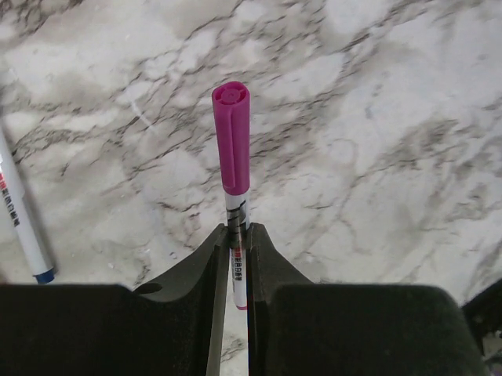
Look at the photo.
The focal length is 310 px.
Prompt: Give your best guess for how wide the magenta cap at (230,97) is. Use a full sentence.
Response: To fit around the magenta cap at (230,97), the fingers should spread 1.1 cm.

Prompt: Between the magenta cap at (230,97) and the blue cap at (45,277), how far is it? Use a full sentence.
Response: The segment joining the blue cap at (45,277) and the magenta cap at (230,97) has a length of 16.5 cm.

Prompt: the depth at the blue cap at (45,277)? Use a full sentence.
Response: The camera sees the blue cap at (45,277) at a depth of 18.0 cm.

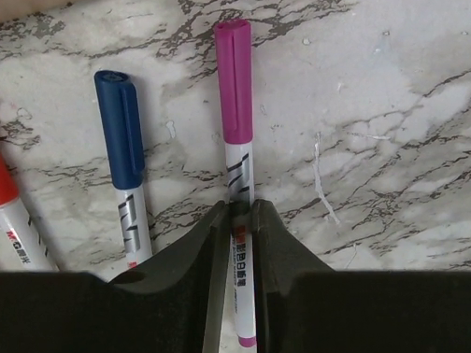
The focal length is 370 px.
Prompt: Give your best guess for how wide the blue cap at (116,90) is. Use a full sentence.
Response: To fit around the blue cap at (116,90), the fingers should spread 1.2 cm.

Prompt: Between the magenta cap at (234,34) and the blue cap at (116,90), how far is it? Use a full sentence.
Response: The segment joining the blue cap at (116,90) and the magenta cap at (234,34) has a length of 4.3 cm.

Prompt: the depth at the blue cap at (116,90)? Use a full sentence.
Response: The camera sees the blue cap at (116,90) at a depth of 12.0 cm.

